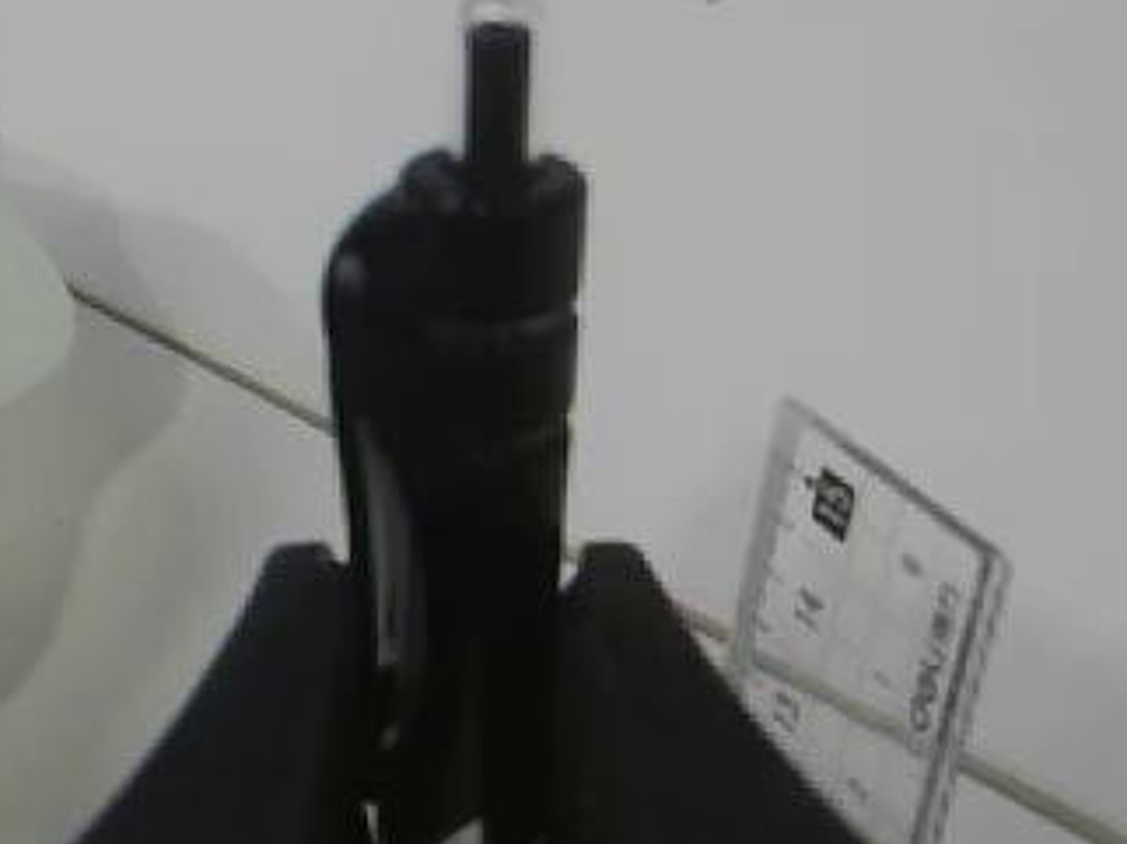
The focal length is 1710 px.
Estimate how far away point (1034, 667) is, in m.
0.29
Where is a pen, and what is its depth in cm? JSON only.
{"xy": [449, 285], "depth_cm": 9.9}
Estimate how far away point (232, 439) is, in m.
0.36
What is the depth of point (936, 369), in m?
0.35
